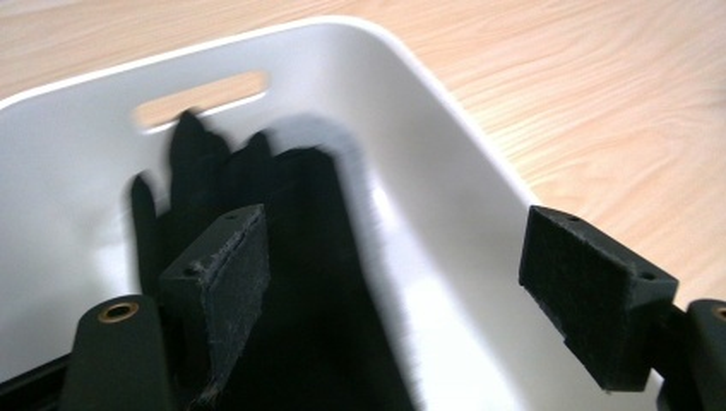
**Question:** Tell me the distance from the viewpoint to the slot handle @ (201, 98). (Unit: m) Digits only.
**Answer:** 0.283

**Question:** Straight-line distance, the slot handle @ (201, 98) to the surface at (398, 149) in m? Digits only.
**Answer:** 0.159

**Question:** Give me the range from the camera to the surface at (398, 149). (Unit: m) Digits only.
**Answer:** 0.241

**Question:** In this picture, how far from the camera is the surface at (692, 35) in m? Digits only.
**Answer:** 0.408

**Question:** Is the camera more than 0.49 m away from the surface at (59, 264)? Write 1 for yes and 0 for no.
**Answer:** 0

